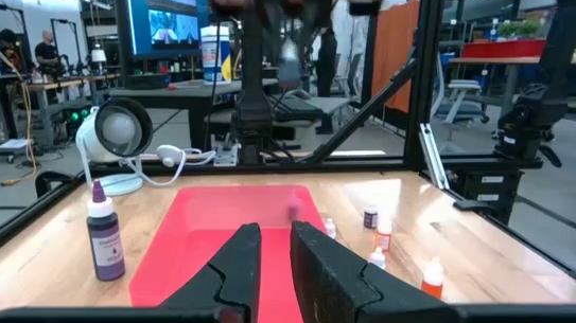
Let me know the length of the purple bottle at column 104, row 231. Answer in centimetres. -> 12.1 centimetres
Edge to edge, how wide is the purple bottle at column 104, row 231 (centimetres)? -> 3.4 centimetres
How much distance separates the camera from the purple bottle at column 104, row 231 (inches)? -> 15.3 inches
